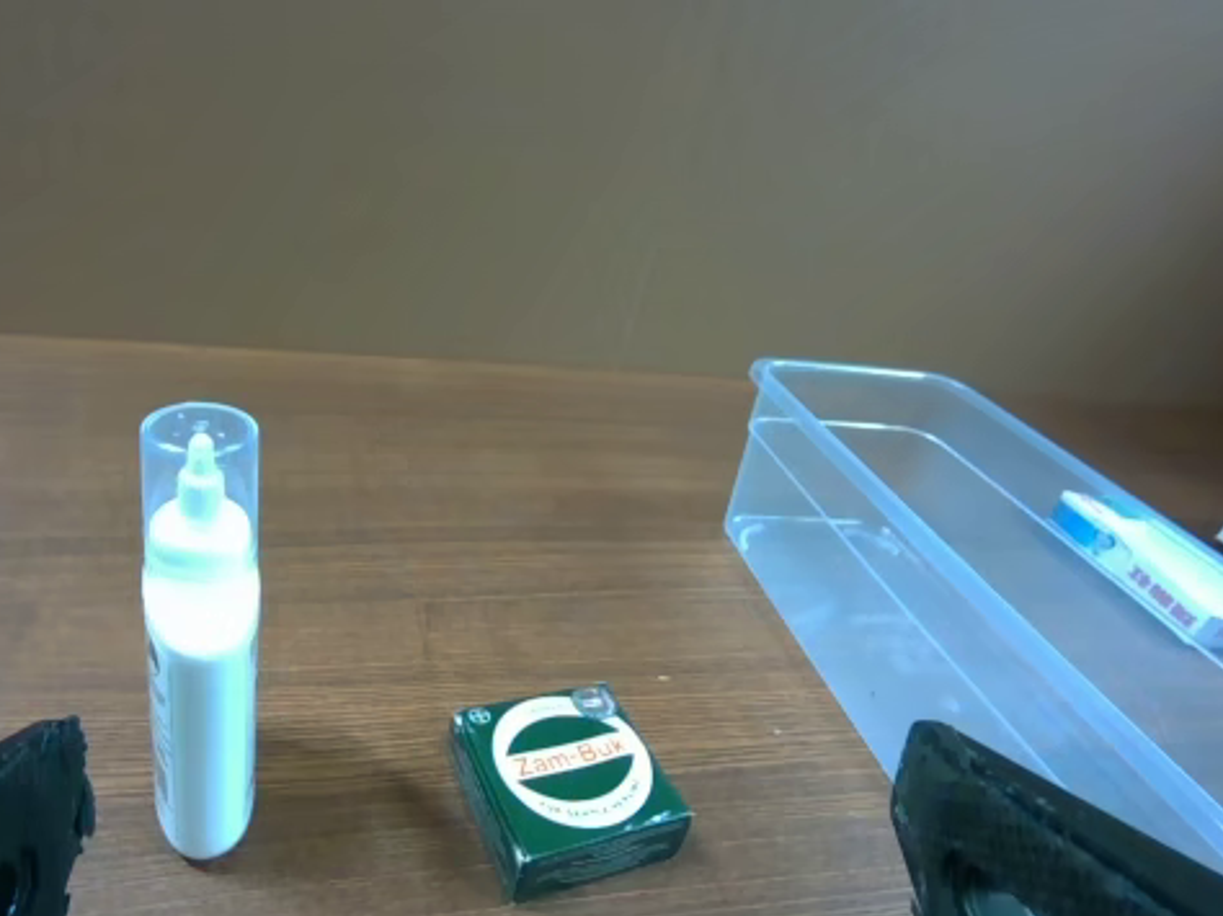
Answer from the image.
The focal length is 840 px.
<question>If the white calamine lotion bottle seen at (199, 437) were shoved to the right across the picture, would it head toward the middle or the edge?
[1] the edge
[2] the middle</question>
<answer>2</answer>
<question>Suppose the white calamine lotion bottle seen at (199, 437) gets nudged to the right in the picture; would it end up more centred?
[1] no
[2] yes</question>
<answer>2</answer>
